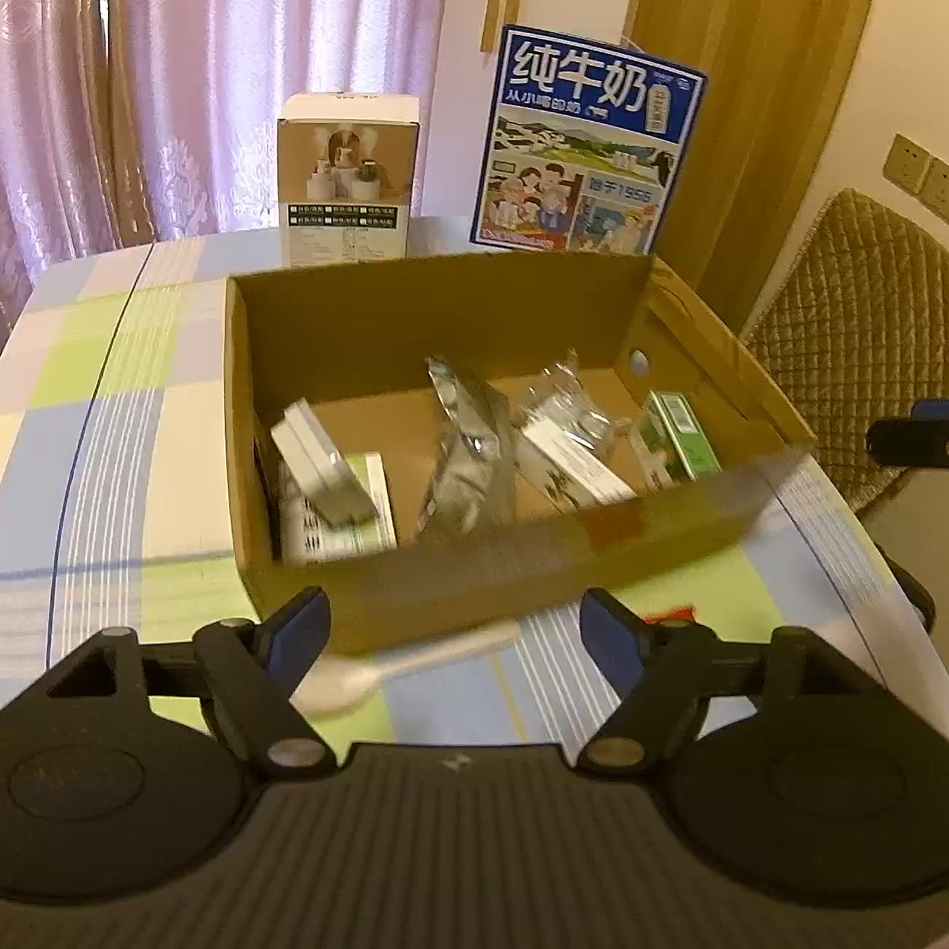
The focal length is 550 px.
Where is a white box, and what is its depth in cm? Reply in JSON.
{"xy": [320, 467], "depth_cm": 28.6}
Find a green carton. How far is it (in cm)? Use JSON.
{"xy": [682, 433], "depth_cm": 38.1}
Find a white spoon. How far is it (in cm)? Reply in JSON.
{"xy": [393, 669], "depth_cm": 30.2}
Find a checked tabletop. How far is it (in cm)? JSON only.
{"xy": [101, 408], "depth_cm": 39.6}
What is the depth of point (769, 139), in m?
0.692
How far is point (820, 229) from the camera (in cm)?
74.6
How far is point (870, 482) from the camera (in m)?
0.727
